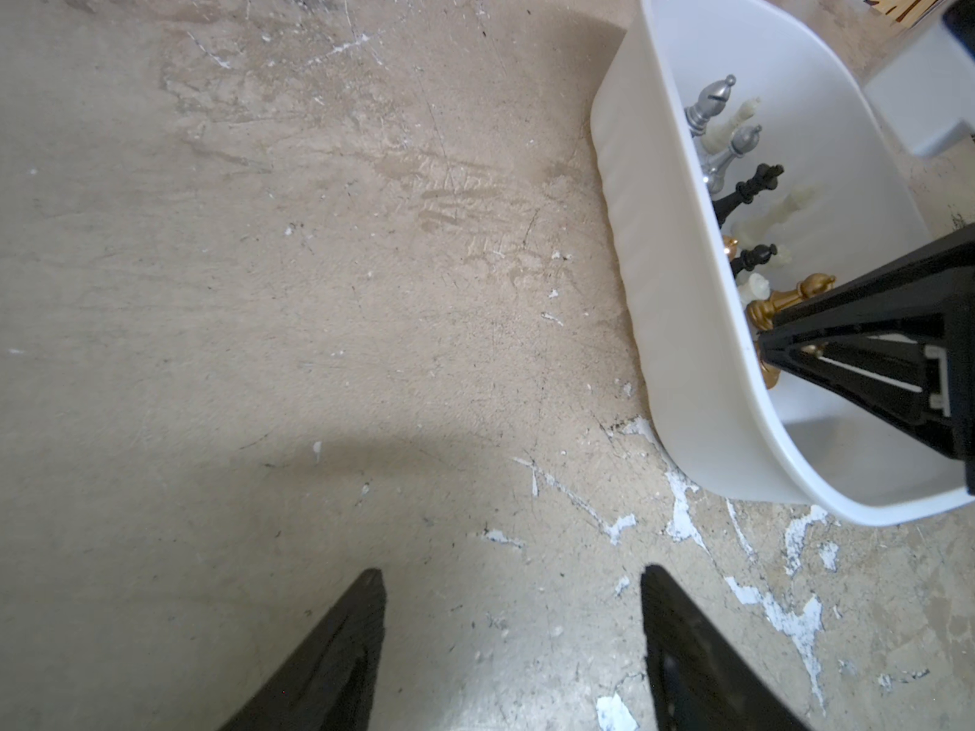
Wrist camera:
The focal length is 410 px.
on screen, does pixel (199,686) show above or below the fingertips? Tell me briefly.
Pixel (199,686) appears below the fingertips in the image.
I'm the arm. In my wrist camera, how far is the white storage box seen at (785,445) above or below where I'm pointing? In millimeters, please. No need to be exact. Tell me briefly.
It's 10 millimeters up.
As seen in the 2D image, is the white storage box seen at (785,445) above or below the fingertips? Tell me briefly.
The white storage box seen at (785,445) appears above the fingertips in the 2D image.
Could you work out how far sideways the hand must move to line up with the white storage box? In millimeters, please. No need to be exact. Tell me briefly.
About 81 millimeters to the right.
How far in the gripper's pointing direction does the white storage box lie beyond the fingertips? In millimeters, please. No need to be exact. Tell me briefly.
37 millimeters ahead.
